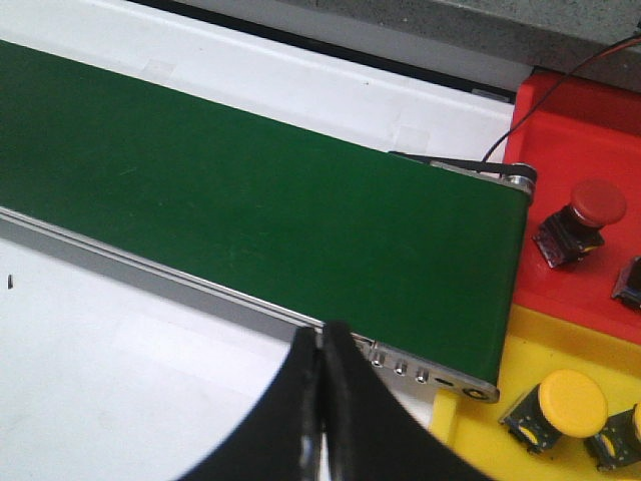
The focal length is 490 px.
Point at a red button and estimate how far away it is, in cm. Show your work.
Position in the image: (585, 215)
Edge pixels: (597, 178), (597, 227)
Size in pixels = 227 − 178 = 49 px
Physical size ≈ 3.7 cm
Depth = focal length × physical size ÷ size in pixels = 490 × 3.7 ÷ 49 = 37.0 cm
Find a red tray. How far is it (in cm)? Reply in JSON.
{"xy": [571, 119], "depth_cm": 49.3}
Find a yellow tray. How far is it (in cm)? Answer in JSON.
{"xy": [531, 346], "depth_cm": 37.7}
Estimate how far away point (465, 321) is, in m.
0.316
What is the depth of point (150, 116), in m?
0.401
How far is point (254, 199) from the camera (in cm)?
36.2
